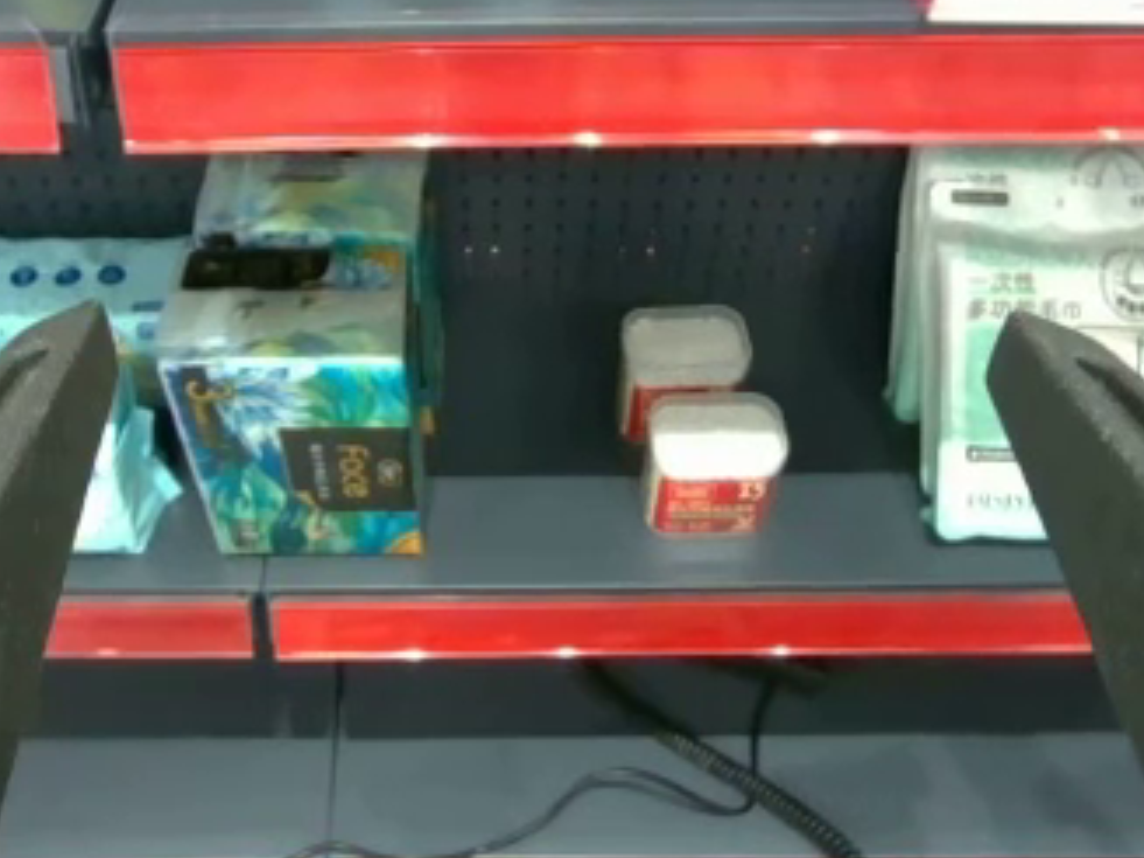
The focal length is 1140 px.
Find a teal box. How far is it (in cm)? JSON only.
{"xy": [285, 376], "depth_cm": 60.1}
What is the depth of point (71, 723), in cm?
101.4
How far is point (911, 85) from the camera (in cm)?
43.2
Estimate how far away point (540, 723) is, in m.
1.02
